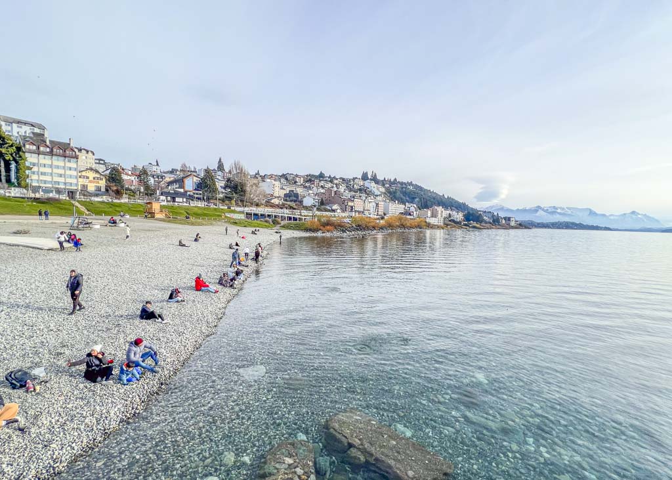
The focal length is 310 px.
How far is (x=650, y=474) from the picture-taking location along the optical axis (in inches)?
364

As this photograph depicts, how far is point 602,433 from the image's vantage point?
10.9 m

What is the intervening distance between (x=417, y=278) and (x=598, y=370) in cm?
2154

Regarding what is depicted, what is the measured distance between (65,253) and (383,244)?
62.8m

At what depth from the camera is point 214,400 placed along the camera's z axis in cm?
1182

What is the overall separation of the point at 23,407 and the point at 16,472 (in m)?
3.03

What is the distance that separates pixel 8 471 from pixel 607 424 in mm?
18889

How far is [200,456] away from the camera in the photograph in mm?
9086

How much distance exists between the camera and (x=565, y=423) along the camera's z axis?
11.3m

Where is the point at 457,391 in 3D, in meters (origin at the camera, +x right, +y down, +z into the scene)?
(5.17, 6.44, 13.00)

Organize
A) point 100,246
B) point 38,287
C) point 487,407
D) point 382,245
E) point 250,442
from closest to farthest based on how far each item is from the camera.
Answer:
point 250,442 → point 487,407 → point 38,287 → point 100,246 → point 382,245

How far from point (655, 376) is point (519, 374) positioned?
6.85 m

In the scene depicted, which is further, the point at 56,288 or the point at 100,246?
the point at 100,246

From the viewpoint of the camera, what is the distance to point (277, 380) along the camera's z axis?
1330cm

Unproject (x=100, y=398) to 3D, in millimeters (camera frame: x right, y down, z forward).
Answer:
(-8451, 5705, 10992)

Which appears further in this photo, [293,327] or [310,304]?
[310,304]

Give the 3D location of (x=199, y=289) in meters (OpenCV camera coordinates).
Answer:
(-11.50, 4.14, 25.72)

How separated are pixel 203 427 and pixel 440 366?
35.0 ft

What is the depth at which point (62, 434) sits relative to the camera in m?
9.30

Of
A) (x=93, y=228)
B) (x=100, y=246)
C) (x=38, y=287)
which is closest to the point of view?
(x=38, y=287)

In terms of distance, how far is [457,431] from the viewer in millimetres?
10625

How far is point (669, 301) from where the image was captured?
30.4 meters

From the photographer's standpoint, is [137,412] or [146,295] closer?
[137,412]
